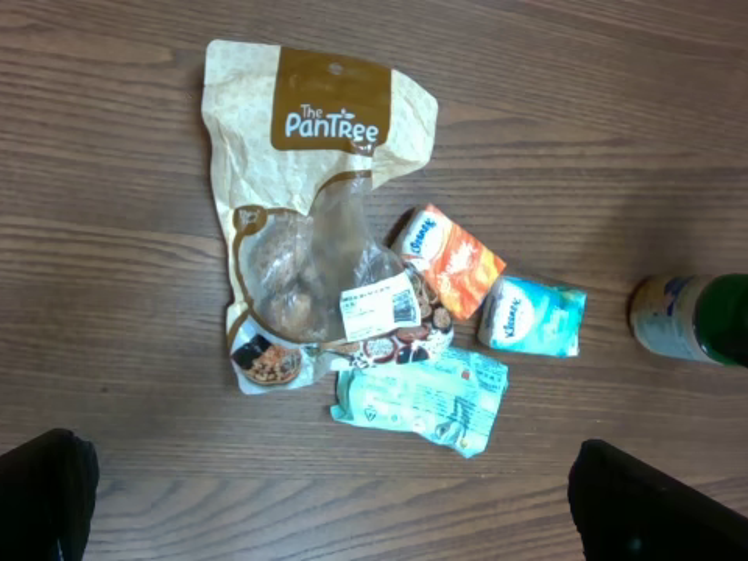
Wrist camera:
The forward distance from the fingertips along the gripper's pointing direction to the bottle is 249mm.
The forward distance from the fingertips along the gripper's pointing direction to the light-green packet located at (x=430, y=398) is 205mm.
The forward distance from the fingertips along the gripper's pointing direction to the orange packet located at (x=441, y=250) is 251mm.
